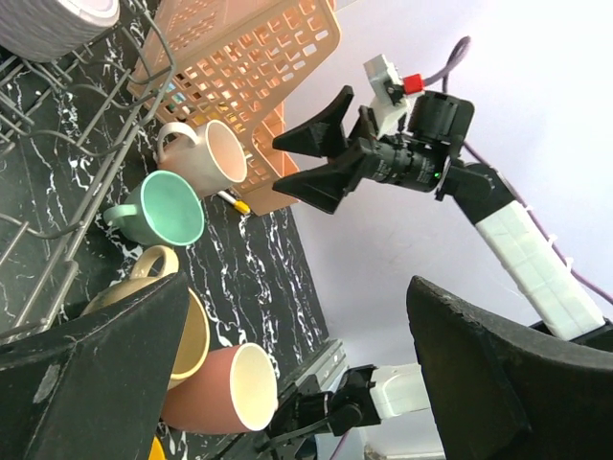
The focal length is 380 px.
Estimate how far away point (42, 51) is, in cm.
34.4
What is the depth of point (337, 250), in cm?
88.7
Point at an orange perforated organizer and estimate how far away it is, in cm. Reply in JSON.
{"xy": [243, 53], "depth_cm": 45.4}
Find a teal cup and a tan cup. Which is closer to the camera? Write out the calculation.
Teal cup: at (163, 213), depth ≈ 44.7 cm
Tan cup: at (228, 398), depth ≈ 33.4 cm
Depths: 33.4 < 44.7
Closer: tan cup
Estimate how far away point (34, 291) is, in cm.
25.5
